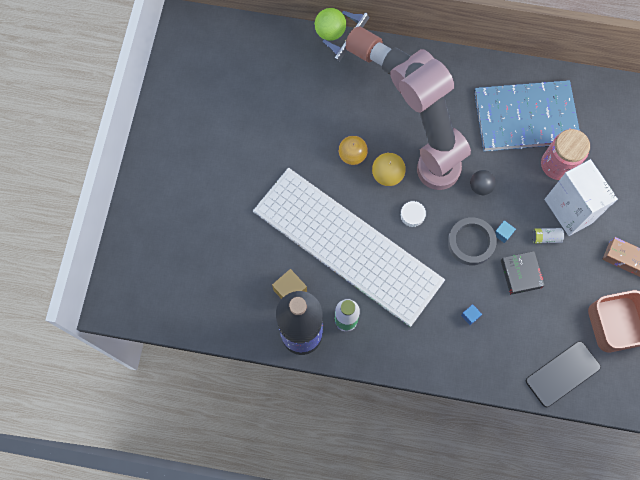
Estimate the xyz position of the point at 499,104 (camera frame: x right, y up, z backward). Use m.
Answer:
(0.417, 0.314, -1.887)

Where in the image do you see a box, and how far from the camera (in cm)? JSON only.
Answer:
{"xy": [580, 197], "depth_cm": 167.4}

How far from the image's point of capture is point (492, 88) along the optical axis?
6.230 feet

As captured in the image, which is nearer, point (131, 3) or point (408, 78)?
point (408, 78)

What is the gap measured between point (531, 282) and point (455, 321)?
0.185m

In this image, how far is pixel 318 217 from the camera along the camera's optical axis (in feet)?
5.949

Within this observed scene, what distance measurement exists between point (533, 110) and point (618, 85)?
225 mm

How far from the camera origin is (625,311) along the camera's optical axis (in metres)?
1.766

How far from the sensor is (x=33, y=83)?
8.556 ft

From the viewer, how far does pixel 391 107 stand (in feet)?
6.258

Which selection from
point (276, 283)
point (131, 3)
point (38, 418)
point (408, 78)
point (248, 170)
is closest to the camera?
point (408, 78)

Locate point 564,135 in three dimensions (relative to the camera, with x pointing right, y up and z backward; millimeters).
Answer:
(528, 226, -1758)

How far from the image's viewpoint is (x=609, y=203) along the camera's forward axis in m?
1.663

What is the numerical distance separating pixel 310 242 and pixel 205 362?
728mm

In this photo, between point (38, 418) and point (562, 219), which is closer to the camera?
point (562, 219)

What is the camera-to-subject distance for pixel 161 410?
7.601 feet

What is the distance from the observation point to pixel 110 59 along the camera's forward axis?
2632 mm

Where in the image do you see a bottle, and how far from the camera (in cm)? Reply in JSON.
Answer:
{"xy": [346, 315], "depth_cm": 163.9}

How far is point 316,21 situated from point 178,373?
1.090m
